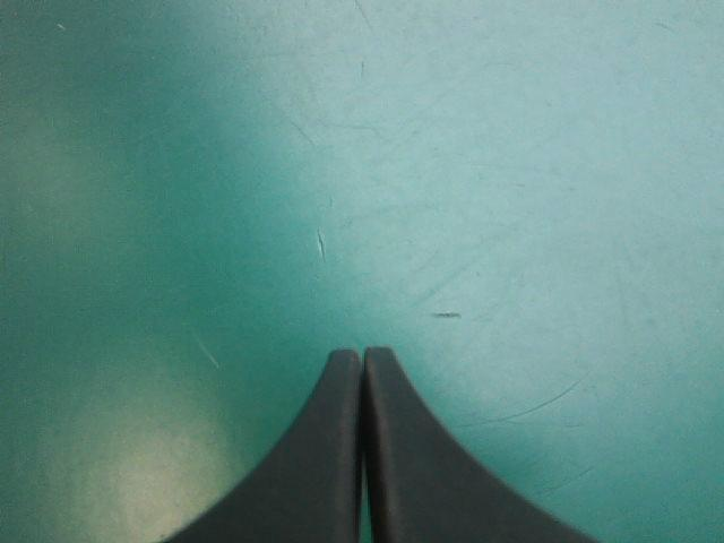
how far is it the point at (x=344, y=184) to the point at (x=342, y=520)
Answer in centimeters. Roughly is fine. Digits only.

15

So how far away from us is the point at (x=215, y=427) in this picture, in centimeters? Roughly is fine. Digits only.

19

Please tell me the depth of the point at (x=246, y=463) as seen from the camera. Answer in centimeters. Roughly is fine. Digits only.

19

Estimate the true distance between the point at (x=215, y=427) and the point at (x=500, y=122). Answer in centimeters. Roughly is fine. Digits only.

15

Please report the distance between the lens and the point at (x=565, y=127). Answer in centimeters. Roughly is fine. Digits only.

21

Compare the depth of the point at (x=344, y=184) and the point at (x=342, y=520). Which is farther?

point at (x=344, y=184)

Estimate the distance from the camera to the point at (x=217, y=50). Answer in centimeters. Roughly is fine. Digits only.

22

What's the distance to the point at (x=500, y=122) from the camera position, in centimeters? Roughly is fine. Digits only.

21

